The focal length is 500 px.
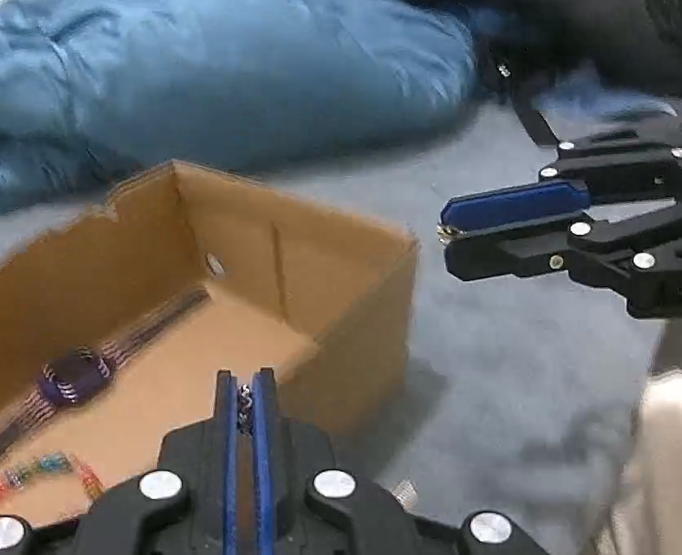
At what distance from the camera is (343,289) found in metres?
0.322

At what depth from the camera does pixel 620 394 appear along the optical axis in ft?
1.041

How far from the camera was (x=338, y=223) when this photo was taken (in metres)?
0.302

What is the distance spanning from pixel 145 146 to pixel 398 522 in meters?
0.547

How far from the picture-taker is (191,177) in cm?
36.7

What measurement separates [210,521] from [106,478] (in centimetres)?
24.3

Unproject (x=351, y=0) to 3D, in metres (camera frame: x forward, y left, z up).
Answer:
(0.838, -0.040, 0.513)

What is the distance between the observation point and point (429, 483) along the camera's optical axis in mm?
271

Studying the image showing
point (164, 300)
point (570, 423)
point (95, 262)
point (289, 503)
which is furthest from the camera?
point (164, 300)

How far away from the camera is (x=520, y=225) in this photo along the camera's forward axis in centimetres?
16.7

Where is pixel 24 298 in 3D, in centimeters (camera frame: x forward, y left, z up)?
(30.0, 22.0, -1.6)

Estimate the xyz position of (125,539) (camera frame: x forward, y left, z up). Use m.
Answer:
(0.061, 0.029, -0.039)

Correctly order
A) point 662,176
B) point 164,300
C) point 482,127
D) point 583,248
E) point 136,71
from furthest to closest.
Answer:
point 482,127, point 136,71, point 164,300, point 662,176, point 583,248

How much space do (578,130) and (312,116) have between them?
45.8 cm

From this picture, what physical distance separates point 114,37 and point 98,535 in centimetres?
54.5

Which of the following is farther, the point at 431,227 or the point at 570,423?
the point at 431,227

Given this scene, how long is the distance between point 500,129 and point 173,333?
58.3cm

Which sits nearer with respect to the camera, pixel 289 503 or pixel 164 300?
pixel 289 503

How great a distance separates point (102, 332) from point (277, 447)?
325 millimetres

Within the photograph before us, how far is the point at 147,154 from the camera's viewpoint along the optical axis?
0.546 meters

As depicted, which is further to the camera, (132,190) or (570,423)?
(132,190)

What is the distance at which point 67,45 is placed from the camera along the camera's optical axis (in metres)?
0.463

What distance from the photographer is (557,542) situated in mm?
236
